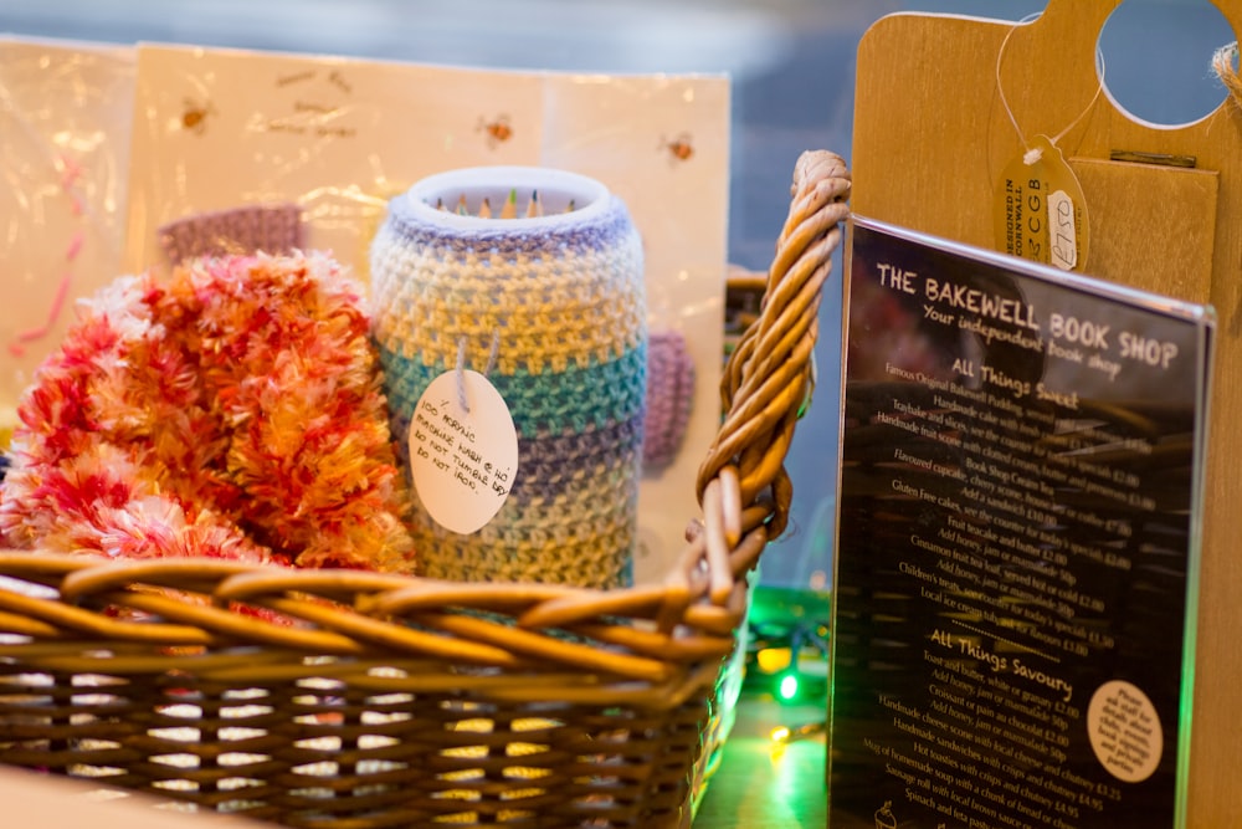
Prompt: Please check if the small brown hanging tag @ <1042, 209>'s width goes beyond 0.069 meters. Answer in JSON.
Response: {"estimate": false}

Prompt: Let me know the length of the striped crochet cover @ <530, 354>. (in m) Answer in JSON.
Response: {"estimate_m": 0.140}

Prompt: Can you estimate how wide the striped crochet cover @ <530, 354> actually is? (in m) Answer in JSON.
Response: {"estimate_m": 0.087}

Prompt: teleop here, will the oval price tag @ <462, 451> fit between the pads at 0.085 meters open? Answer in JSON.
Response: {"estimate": true}

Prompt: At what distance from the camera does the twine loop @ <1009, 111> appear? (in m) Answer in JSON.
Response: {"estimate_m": 0.563}

